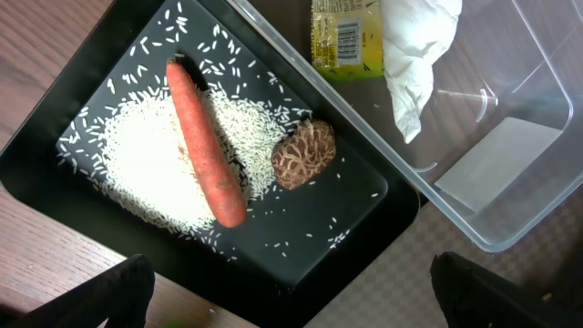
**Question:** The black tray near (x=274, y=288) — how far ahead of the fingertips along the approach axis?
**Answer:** 0.150 m

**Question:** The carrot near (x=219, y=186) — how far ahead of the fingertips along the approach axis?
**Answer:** 0.127 m

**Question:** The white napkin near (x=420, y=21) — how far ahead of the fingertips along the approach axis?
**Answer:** 0.172 m

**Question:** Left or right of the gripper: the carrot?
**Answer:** Left

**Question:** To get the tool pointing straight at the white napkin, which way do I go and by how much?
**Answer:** 0.094 m right, 0.072 m up

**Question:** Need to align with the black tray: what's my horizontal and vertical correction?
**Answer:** 0.019 m left, 0.180 m down

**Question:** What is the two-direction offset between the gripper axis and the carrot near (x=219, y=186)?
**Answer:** 0.056 m left, 0.044 m down

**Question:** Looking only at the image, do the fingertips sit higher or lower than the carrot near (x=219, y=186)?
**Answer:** Lower

